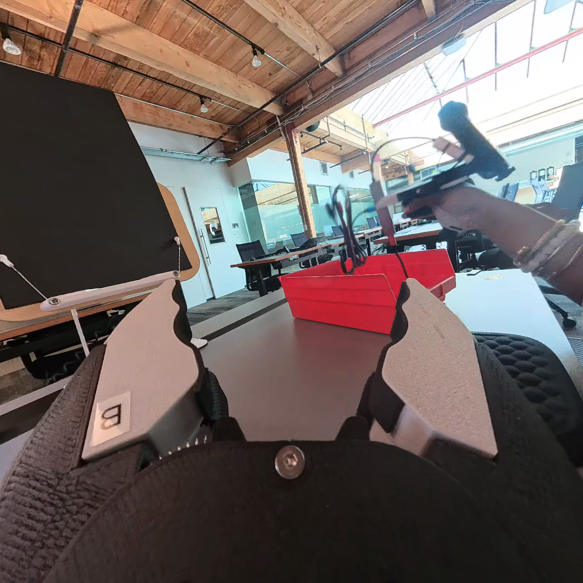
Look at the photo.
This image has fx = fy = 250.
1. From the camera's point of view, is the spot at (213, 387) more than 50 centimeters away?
nope
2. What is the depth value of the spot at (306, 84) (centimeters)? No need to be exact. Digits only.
424
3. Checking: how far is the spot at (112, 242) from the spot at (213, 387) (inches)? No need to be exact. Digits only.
14
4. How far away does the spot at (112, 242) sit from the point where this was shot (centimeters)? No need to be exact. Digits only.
46
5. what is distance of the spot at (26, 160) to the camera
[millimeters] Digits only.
416
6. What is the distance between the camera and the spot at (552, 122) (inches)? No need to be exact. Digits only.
164
